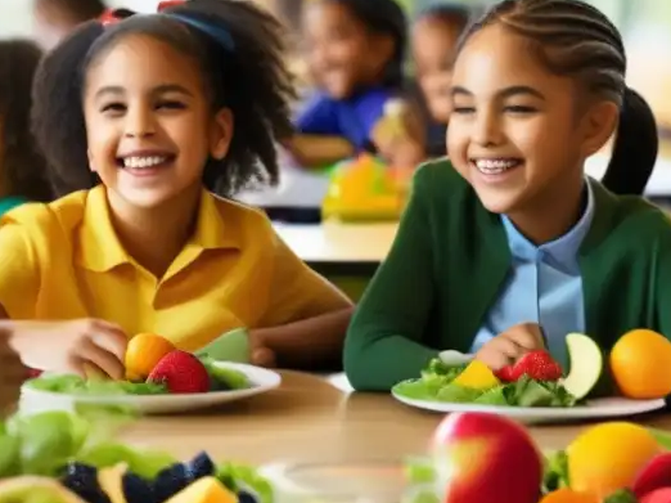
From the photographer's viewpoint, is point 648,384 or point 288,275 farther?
point 288,275

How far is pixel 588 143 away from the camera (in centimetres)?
208

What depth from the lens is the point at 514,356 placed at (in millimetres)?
1863

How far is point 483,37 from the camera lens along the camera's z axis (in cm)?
205

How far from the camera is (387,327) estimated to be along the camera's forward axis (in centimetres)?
206

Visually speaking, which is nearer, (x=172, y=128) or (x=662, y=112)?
(x=172, y=128)

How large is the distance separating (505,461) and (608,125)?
87 centimetres

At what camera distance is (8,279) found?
2203 mm

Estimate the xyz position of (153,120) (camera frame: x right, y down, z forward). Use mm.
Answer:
(-198, -143, 2221)

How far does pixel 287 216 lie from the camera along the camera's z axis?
3.64 m

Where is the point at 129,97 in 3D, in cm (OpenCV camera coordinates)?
(-23, -17, 222)

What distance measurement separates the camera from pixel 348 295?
2.87 meters

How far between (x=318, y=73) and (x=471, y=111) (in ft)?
11.4

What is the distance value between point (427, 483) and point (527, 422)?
0.77 meters

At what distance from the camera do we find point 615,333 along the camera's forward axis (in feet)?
6.86

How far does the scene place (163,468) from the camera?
137 centimetres

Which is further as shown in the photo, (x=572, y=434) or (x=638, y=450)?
(x=572, y=434)

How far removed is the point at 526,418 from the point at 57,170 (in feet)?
2.97

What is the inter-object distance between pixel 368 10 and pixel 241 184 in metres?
2.66

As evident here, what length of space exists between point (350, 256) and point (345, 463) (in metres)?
1.99

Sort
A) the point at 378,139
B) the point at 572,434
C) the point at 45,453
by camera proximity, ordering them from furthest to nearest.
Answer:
1. the point at 378,139
2. the point at 572,434
3. the point at 45,453

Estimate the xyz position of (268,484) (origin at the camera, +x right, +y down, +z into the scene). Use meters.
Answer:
(-0.05, 0.16, 1.38)

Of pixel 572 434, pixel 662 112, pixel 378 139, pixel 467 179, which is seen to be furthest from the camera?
pixel 662 112
